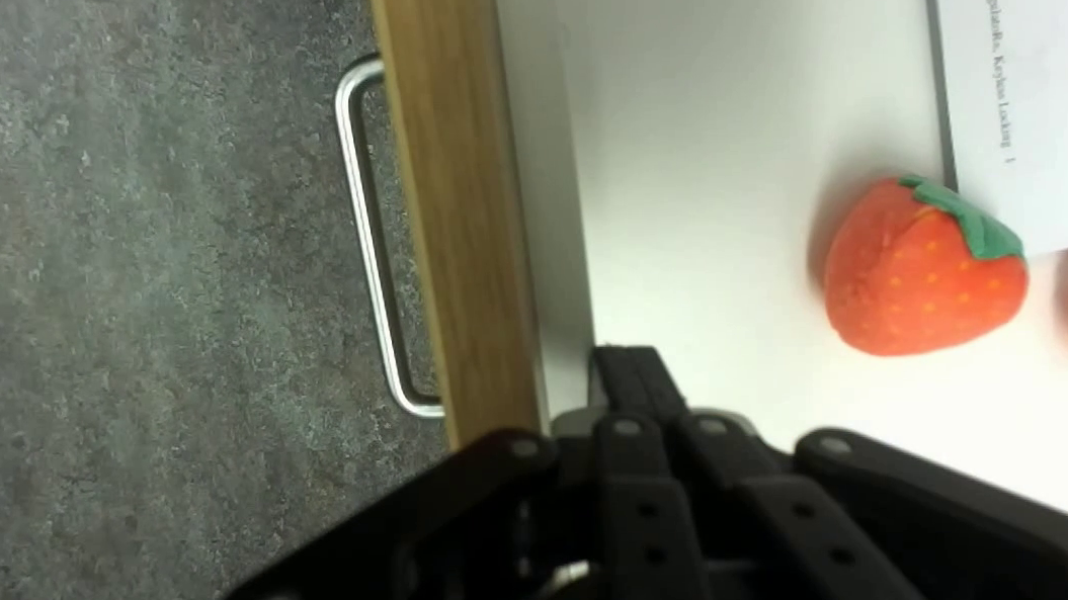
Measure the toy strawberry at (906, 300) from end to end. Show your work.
Real size ≈ 4.9 cm
Edges: (872, 354), (968, 206)
Apparent size = √((968 - 872)² + (354 - 206)²) = 176 px
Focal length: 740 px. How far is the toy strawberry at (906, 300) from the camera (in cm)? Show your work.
Depth = focal length · real size / apparent size = 740 · 4.9 / 176 = 20.6 cm
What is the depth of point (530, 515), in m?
0.119
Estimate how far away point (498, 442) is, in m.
0.120
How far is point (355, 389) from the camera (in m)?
1.101
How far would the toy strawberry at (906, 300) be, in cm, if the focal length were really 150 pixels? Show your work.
Depth = focal length · real size / apparent size = 150 · 4.9 / 176 = 4.2 cm
